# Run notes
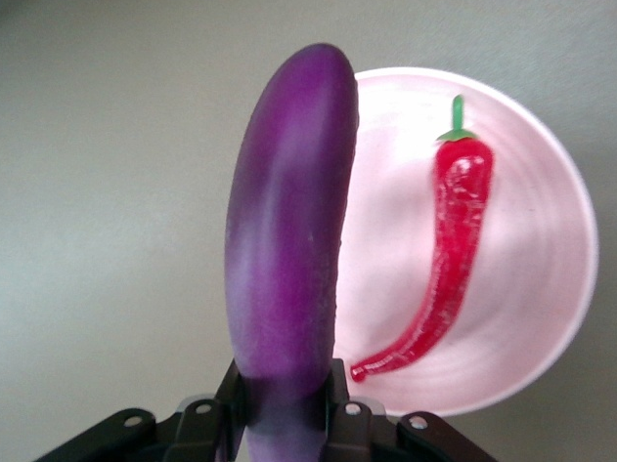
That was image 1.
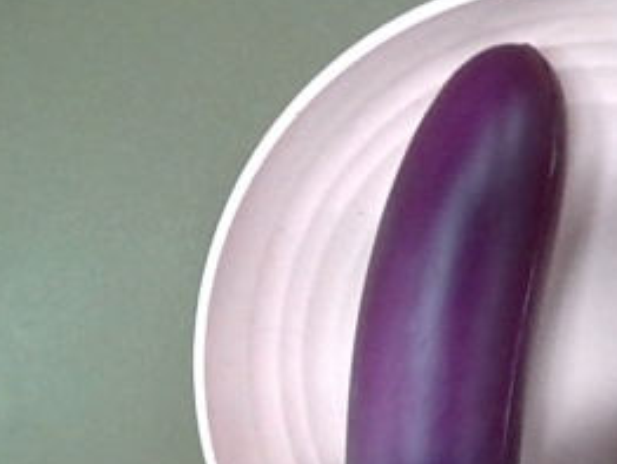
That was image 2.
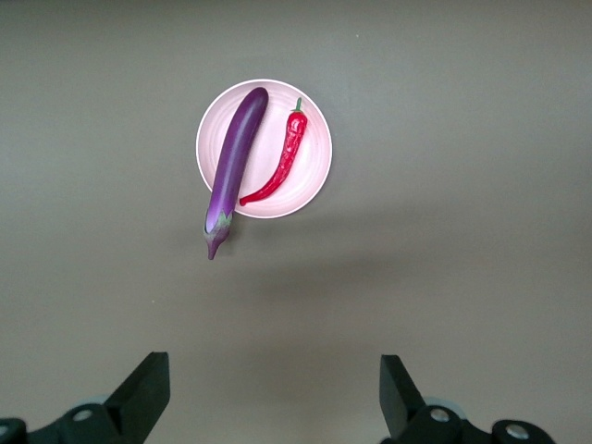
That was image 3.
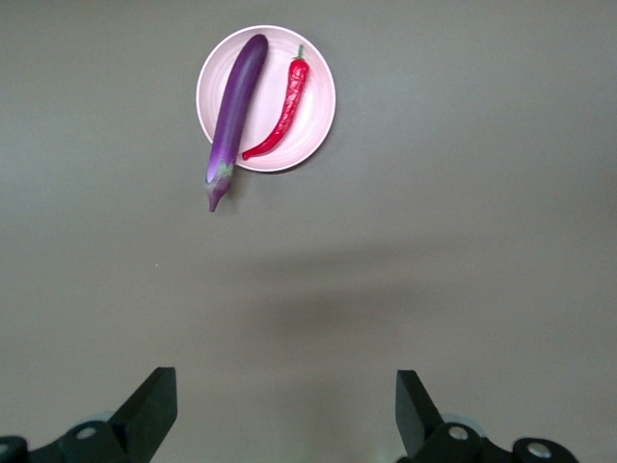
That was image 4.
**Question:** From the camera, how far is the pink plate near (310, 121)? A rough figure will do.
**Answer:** 0.54 m

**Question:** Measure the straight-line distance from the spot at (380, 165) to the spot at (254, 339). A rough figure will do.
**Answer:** 0.35 m

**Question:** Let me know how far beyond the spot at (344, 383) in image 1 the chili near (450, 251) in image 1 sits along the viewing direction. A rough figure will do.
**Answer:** 0.06 m

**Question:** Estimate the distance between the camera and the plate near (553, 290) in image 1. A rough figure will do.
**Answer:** 0.19 m

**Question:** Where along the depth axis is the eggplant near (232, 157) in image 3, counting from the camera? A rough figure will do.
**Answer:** 0.50 m

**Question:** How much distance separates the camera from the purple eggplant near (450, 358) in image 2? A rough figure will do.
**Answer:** 0.19 m

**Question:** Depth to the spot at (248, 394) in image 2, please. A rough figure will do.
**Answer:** 0.24 m

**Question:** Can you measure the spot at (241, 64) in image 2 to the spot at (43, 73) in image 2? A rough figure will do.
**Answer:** 0.06 m

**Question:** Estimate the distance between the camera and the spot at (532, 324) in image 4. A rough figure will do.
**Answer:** 0.58 m

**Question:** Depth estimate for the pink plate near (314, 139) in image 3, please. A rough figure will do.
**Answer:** 0.53 m

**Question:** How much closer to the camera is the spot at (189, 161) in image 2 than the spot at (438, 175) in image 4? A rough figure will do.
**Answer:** 0.29 m

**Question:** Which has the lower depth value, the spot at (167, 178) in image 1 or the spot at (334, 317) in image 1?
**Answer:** the spot at (334, 317) in image 1

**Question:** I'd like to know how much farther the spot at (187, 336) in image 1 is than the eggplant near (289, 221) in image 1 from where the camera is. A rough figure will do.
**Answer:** 0.20 m

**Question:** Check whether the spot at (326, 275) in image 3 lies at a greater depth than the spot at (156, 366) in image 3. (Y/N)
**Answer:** Y

